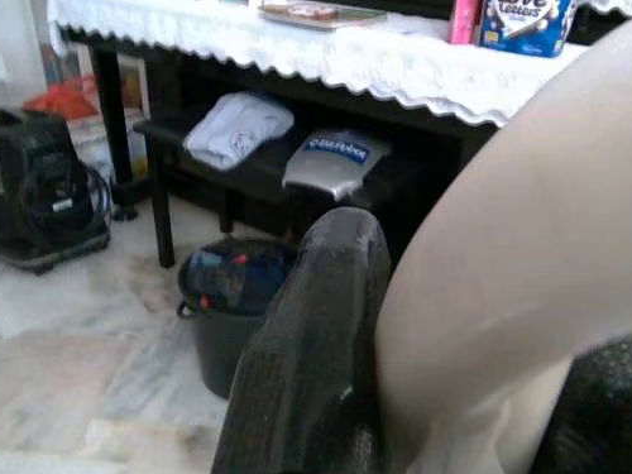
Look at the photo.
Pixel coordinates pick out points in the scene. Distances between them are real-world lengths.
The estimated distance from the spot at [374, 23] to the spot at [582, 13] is 0.435 meters.
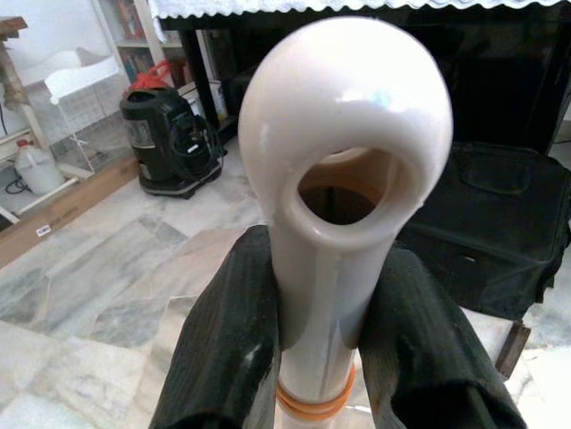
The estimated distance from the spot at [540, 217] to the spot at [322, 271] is 1.042 meters.
